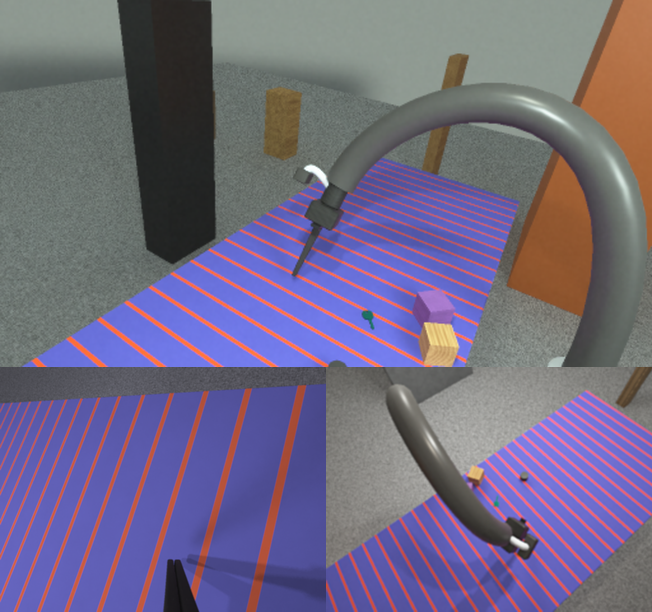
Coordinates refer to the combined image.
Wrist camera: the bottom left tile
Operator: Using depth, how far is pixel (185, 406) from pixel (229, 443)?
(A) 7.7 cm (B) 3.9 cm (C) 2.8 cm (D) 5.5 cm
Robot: (A)
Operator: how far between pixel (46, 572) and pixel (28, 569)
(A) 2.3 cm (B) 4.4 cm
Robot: (B)
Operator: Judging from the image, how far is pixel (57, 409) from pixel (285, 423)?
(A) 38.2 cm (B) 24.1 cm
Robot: (A)
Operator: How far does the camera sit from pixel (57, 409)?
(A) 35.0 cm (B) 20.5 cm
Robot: (A)
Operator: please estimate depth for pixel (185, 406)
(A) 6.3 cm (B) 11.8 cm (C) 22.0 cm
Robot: (C)
